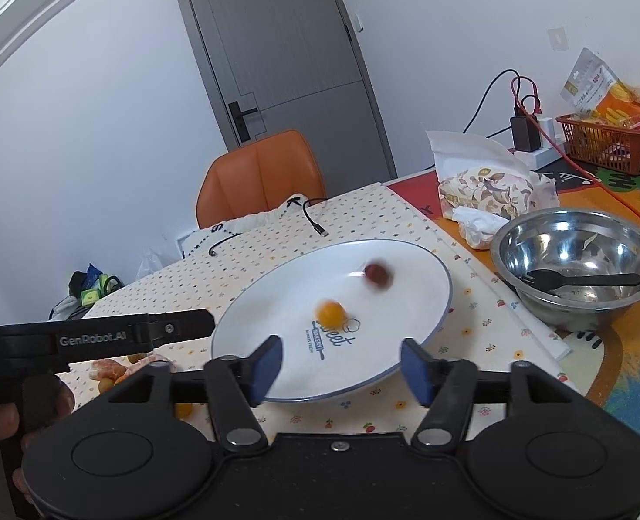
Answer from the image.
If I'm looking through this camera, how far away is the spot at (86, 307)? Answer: 163.2 centimetres
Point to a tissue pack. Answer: (489, 187)
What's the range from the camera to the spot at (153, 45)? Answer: 136.3 centimetres
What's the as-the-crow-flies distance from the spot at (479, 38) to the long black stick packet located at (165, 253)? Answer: The camera can't see the long black stick packet from here.
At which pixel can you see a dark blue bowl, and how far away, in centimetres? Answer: I can't spot any dark blue bowl.
